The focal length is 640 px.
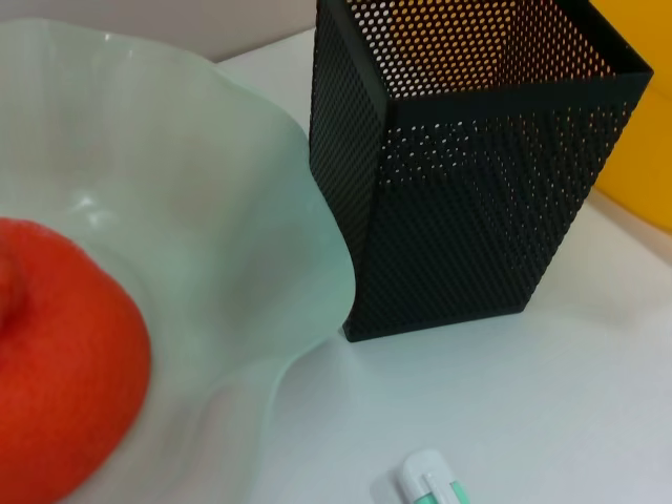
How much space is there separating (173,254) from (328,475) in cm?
10.0

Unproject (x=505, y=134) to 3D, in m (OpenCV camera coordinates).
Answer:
(0.046, -0.031, 0.166)

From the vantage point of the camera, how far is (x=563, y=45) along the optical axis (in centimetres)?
19.5

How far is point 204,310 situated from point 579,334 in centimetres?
14.0

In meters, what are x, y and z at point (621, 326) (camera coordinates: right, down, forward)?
(0.112, 0.027, 0.247)

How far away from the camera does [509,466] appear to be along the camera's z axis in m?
0.209

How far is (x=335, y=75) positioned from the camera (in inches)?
7.41

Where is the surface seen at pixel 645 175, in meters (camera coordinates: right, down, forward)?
(0.131, -0.033, 0.267)

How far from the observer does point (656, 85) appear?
0.242 metres

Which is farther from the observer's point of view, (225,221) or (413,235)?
(225,221)

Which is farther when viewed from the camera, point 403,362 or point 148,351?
point 403,362

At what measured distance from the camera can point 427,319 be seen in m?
0.233

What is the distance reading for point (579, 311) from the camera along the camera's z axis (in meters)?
0.250

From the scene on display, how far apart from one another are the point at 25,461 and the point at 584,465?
0.549ft

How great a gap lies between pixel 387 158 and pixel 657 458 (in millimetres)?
142

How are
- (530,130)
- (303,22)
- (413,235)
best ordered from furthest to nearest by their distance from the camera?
(303,22), (413,235), (530,130)

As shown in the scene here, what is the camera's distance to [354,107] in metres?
0.174

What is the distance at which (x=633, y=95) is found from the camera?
16.6 centimetres

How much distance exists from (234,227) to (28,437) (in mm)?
97

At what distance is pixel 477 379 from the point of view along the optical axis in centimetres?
22.8

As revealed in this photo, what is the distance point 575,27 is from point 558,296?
10.7 centimetres

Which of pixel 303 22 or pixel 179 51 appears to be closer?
pixel 179 51

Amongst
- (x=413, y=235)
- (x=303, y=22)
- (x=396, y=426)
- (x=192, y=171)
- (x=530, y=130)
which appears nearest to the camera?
(x=530, y=130)
